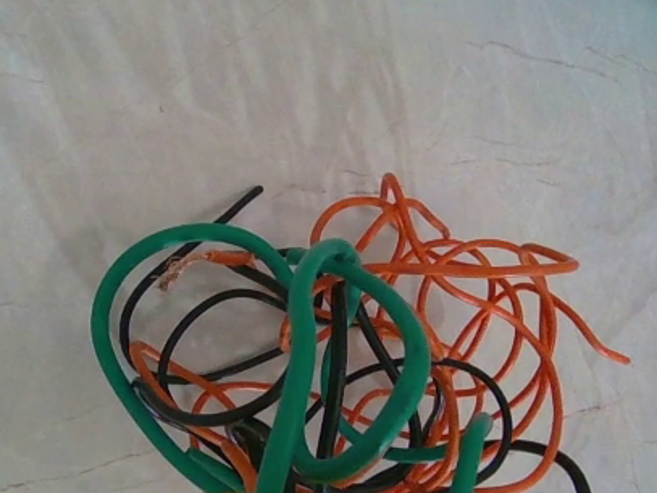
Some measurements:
**Question:** i need the depth for the spot at pixel x=147, y=70
(in cm) Answer in JSON.
**Answer:** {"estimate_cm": 12.6}

**Question:** which of the spot at pixel x=630, y=267 and the spot at pixel x=112, y=261 does the camera see from farther away
Answer in JSON.
**Answer:** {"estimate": "spot at pixel x=630, y=267"}

**Question:** Need the farther of the spot at pixel x=173, y=25 and the spot at pixel x=596, y=377 from the camera. Answer in JSON.
**Answer:** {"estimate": "spot at pixel x=596, y=377"}

